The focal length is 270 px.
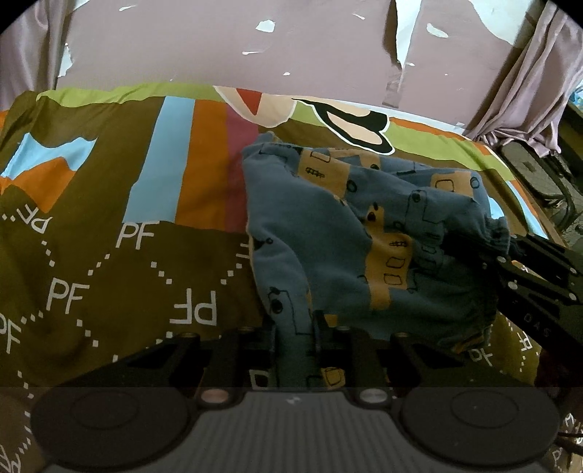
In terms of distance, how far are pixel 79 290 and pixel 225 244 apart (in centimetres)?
12.1

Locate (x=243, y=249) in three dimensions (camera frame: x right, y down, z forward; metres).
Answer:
(-0.040, -0.003, 0.211)

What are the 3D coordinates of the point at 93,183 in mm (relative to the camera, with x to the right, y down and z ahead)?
(-188, -65, 196)

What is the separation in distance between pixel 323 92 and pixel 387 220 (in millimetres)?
370

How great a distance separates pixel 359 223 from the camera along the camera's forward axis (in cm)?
18.5

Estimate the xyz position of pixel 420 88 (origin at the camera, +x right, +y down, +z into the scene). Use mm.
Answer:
(275, -357, 466)

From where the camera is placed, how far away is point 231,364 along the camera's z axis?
76 mm

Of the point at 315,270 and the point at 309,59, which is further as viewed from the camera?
the point at 309,59

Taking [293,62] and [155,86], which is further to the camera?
[293,62]

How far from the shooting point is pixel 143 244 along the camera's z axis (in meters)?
0.18

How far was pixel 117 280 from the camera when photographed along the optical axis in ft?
0.54

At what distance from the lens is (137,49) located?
0.885 feet

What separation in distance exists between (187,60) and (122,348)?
407 millimetres

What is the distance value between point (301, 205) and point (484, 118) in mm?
692

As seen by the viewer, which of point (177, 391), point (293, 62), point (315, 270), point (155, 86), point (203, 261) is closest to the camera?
point (177, 391)

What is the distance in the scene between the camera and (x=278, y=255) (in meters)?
0.16

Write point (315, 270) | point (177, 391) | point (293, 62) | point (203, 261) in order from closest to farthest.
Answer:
point (177, 391) → point (315, 270) → point (203, 261) → point (293, 62)

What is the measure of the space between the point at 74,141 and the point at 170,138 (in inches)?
5.01

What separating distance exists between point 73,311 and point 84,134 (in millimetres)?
223

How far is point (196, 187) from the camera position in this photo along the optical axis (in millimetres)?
227

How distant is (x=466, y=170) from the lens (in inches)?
7.04

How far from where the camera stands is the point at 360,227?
0.18 meters

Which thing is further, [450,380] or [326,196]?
[326,196]
